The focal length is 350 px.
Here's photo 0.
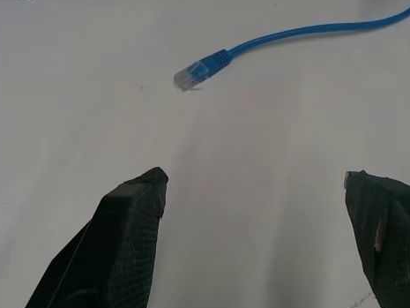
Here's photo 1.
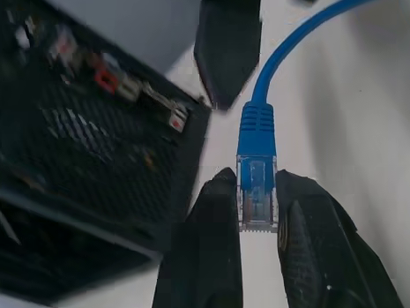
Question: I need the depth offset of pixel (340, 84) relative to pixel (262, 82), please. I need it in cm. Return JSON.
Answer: {"answer_cm": 12.4}

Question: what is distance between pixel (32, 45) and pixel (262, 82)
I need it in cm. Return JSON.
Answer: {"answer_cm": 26.0}

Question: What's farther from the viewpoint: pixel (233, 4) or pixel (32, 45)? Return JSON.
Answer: {"answer": "pixel (32, 45)"}

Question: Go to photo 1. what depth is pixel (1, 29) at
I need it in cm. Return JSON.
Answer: {"answer_cm": 28.8}

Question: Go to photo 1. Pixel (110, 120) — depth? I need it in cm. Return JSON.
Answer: {"answer_cm": 31.4}

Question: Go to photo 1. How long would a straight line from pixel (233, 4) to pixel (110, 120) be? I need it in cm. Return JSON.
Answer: {"answer_cm": 19.6}

